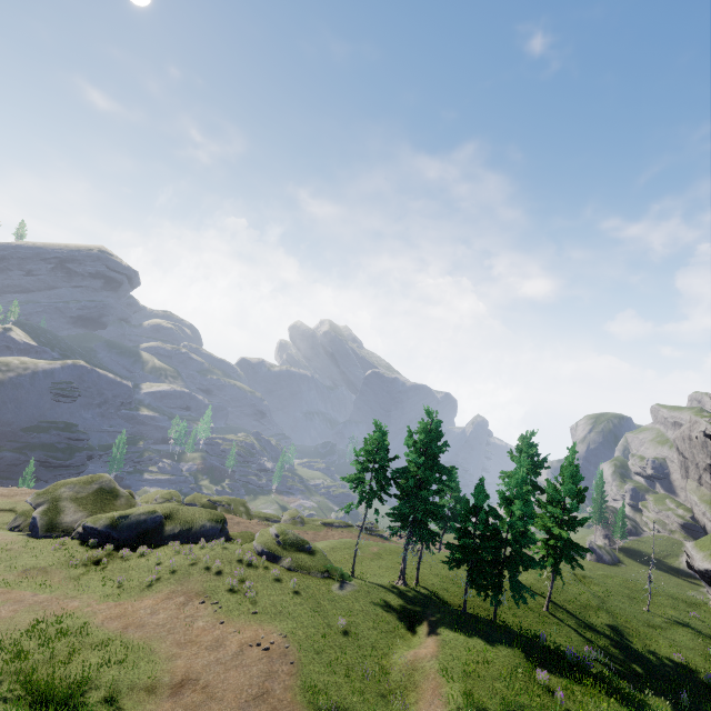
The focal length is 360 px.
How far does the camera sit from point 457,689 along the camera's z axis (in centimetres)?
1622

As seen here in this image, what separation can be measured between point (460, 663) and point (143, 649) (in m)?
15.9

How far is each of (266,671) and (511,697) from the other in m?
11.2

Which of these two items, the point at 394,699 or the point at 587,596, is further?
the point at 587,596

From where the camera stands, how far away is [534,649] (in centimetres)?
1983

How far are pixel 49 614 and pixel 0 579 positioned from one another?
7.24 metres

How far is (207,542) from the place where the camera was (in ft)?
98.8

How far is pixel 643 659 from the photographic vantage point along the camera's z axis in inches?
990

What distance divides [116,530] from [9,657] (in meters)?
14.1

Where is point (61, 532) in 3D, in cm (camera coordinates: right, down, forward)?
(-2617, 1578, 3166)

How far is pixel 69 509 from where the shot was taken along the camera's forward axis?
33594mm

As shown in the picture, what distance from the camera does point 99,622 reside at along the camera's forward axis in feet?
65.4

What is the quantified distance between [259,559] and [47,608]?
40.9 ft

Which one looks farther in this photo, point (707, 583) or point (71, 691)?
point (707, 583)

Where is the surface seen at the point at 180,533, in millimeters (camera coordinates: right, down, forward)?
(-14966, 15251, 30406)

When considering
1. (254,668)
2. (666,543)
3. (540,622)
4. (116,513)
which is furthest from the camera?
(666,543)

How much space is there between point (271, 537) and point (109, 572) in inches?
462

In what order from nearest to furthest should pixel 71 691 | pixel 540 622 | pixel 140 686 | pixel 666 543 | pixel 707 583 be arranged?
1. pixel 71 691
2. pixel 140 686
3. pixel 540 622
4. pixel 707 583
5. pixel 666 543

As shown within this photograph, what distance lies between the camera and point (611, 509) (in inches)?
3105

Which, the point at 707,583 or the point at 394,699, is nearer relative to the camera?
the point at 394,699

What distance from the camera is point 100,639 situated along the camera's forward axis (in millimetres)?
17812

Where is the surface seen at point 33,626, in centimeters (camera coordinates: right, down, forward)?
(-1661, 1397, 1836)

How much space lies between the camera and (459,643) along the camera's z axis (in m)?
19.4
